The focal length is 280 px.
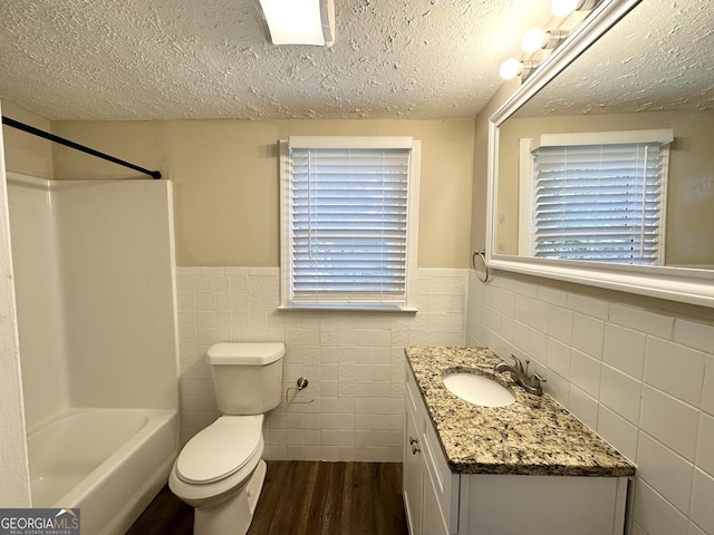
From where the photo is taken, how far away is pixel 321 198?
171 centimetres

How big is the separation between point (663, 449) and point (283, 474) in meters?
1.79

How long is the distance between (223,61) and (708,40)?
149 cm

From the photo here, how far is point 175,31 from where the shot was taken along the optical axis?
40.6 inches

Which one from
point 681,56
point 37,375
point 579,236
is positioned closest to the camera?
point 681,56

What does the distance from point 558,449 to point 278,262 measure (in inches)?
60.7

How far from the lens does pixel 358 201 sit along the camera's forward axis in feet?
5.60

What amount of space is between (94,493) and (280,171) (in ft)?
5.84

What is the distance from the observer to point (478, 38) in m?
1.06

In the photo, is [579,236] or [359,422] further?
[359,422]

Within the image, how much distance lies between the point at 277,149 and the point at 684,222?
1.75 m

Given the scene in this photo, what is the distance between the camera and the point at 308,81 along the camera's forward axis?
1.34m

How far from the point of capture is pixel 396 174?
170cm

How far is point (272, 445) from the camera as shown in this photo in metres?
1.81

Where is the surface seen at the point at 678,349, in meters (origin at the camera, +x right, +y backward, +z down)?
(0.70, -0.61, 0.18)

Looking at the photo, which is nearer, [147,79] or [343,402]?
[147,79]

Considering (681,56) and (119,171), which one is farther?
(119,171)

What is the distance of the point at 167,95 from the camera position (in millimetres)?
1442

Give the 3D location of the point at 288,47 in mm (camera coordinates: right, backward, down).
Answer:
(-274, -1111, -881)

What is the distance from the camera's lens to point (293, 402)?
179 cm

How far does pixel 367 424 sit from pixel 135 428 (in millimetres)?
1438

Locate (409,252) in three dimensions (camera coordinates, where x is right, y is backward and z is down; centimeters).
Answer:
(33, -174, -9)

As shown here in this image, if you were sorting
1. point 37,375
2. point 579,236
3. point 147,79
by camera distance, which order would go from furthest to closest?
1. point 37,375
2. point 147,79
3. point 579,236
